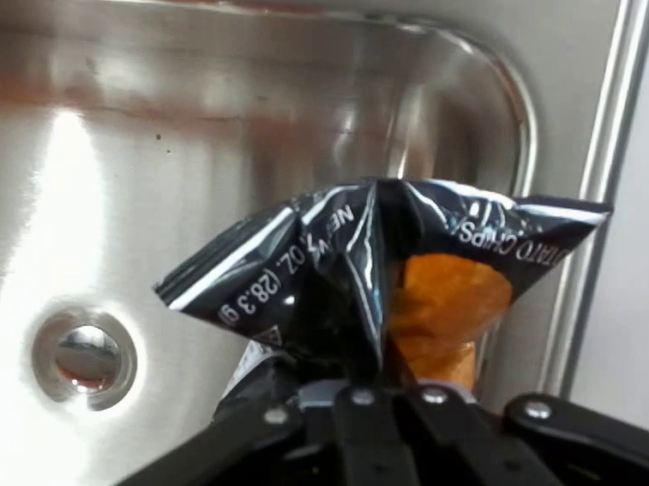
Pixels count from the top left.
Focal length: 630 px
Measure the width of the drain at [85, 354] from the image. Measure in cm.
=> About 6.4 cm.
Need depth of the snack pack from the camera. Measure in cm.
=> About 14.1 cm.
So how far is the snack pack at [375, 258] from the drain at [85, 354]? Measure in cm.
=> About 26.6 cm.
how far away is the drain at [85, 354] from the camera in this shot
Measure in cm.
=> About 37.3 cm.
